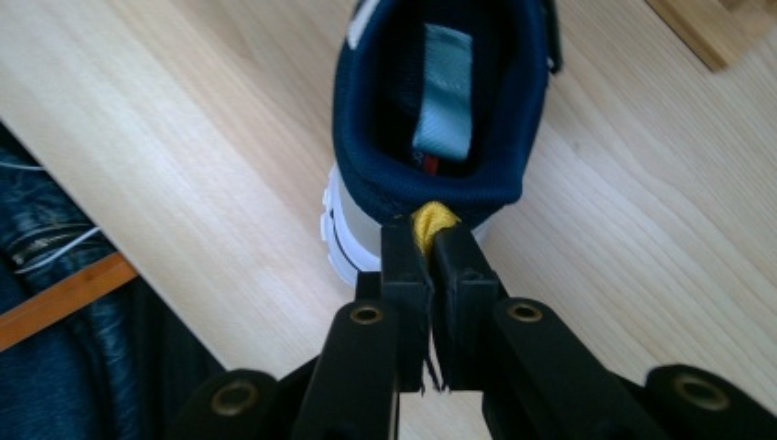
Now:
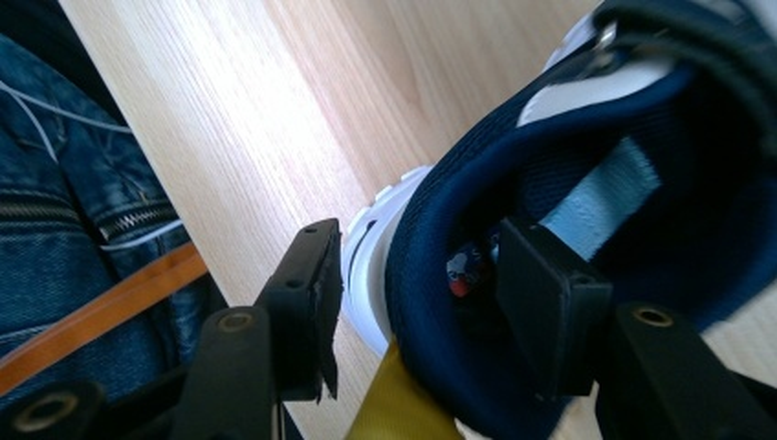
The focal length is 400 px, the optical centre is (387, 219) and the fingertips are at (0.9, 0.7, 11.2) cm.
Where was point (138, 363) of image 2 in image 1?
[61, 371]
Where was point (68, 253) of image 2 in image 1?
out of view
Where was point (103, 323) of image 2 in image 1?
[18, 333]
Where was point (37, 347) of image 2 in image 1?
out of view
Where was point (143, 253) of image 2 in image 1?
[59, 272]
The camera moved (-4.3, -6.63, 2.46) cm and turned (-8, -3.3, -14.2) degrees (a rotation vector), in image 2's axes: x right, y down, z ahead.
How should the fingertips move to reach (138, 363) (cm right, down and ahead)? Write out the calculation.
Same point in image 1: (61, 371)
Lens distortion: small
With the camera's turn undone = (61, 371) rotated by (8, 3.3, 14.2) degrees = (87, 231)
Disparity in y = 231 - 363 = -132 px
Pixels from centre = 231 - 219 = 12 px
Depth = (focal length * move down - pixels from centre * move ahead) / disparity = (400 * (-6.63) - 12 * 2.46) / (-132) = (-2652 - 29.52) / (-132) = -2681.52 / (-132) = 20.3 cm
Right of the camera ≈ -12.8 cm
Down from the camera ≈ 7.4 cm
Offset = (right, down, depth) - fingertips = (-12.8, 7.4, 20.3) - (0.9, 0.7, 11.2) = (-13.7, 6.7, 9.1) cm
Is that point where the fingertips would close? no
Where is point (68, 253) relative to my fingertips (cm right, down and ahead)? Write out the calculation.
Same point in image 1: out of view, so can't triangulate
Depth by eye ≈ 18.1 cm
Right of the camera ≈ -14.6 cm
Down from the camera ≈ 1.6 cm
Offset = (right, down, depth) - fingertips = (-14.6, 1.6, 18.1) - (0.9, 0.7, 11.2) = (-15.5, 0.9, 6.9) cm
Is that point where the fingertips would close? no
